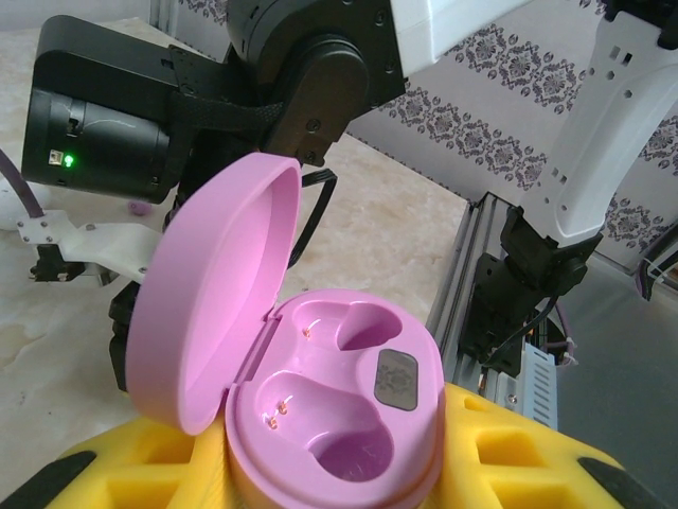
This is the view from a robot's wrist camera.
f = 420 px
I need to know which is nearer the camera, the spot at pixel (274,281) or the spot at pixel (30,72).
The spot at pixel (274,281)
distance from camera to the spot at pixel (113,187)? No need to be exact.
Roughly 187 millimeters
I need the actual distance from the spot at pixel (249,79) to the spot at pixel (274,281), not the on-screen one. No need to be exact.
Roughly 122 millimeters
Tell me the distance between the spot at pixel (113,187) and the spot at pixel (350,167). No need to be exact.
Roughly 494 millimeters
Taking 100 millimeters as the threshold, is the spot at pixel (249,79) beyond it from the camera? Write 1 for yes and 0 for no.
1
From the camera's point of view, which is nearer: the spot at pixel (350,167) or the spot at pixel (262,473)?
The spot at pixel (262,473)
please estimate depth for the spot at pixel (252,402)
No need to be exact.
Roughly 72 millimeters
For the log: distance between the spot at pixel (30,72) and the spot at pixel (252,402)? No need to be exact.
Roughly 660 millimeters
